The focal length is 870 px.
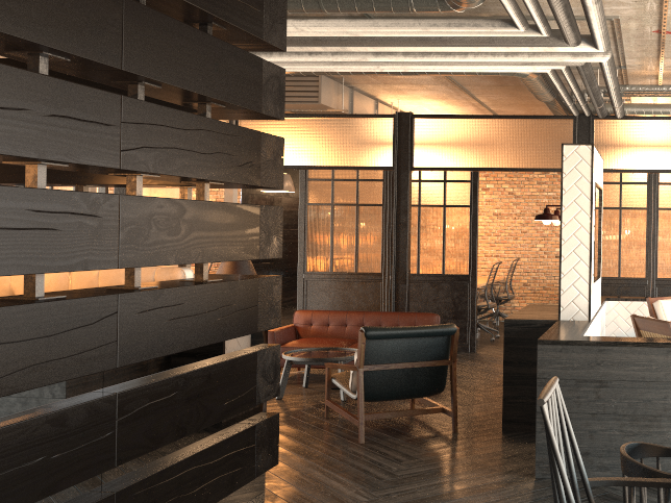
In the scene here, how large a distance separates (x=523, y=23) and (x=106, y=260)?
2799 mm

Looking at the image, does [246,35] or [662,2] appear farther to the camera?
[662,2]

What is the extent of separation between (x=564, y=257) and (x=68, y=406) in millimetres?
3640

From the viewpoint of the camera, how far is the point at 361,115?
9.77 m

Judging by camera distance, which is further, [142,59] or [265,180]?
[265,180]

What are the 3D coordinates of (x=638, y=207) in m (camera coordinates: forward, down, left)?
(9.74, -0.51, -3.49)

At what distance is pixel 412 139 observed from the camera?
9.58 meters

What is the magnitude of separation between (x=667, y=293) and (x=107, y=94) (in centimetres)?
766

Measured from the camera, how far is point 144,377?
13.3 feet

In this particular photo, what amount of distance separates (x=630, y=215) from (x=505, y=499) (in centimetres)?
594

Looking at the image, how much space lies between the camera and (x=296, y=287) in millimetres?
17771

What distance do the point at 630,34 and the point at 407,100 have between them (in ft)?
15.2

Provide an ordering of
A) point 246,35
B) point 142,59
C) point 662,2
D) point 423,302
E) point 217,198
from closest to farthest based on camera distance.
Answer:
1. point 142,59
2. point 246,35
3. point 662,2
4. point 423,302
5. point 217,198

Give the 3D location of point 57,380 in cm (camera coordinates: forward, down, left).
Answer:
(345, 45, 92)

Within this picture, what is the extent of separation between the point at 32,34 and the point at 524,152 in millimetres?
6604

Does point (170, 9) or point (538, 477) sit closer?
point (170, 9)

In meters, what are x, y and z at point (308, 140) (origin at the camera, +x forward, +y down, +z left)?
(10.02, -1.23, 0.26)

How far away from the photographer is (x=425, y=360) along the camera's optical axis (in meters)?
6.36

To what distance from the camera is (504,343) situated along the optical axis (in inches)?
247

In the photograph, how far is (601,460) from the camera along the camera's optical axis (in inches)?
193

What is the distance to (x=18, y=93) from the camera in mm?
3225

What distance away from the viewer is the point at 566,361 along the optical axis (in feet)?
16.3

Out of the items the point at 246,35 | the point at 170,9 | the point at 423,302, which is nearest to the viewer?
the point at 170,9
